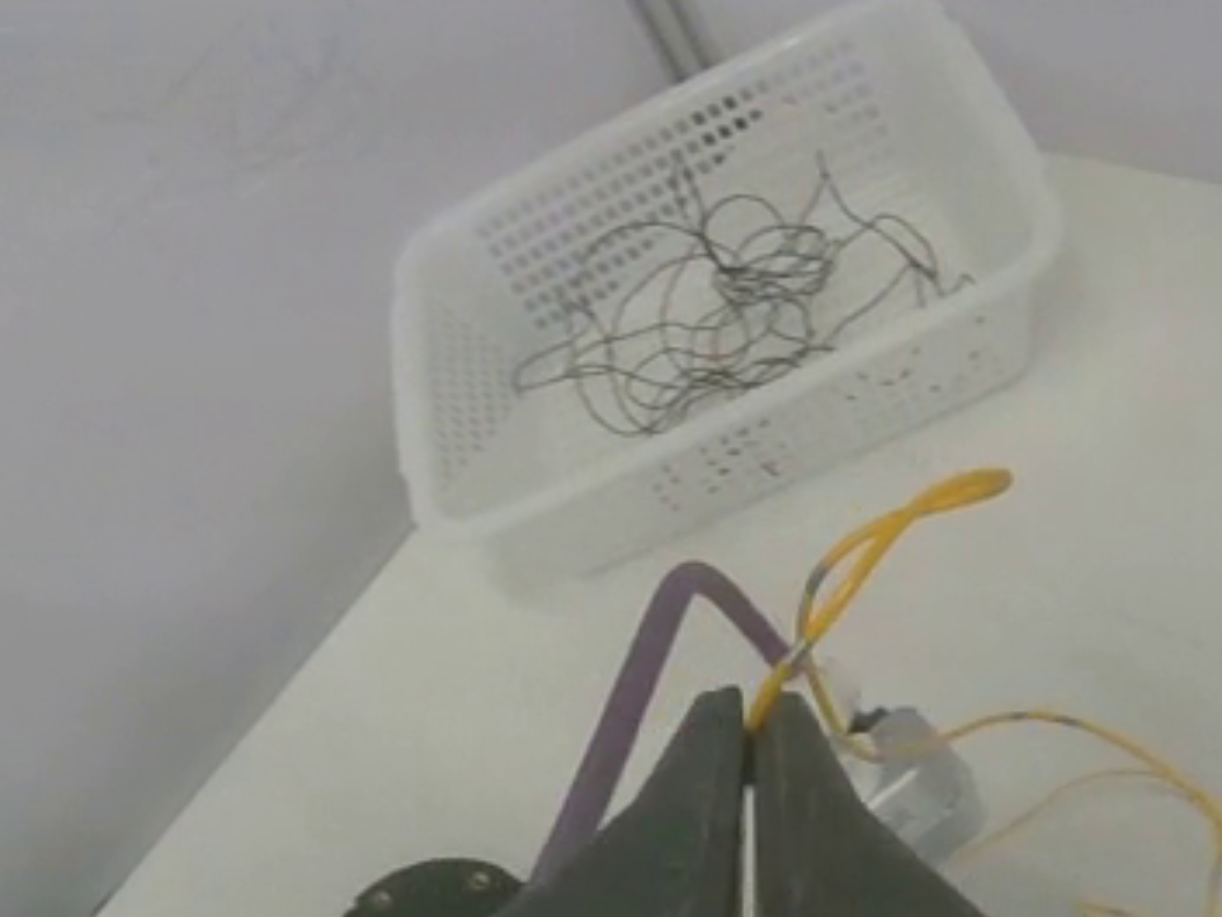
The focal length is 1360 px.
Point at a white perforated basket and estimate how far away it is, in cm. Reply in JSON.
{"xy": [876, 88], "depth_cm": 79.0}
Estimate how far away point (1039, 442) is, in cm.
68.4
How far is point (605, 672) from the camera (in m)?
0.71
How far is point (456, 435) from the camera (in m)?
0.75
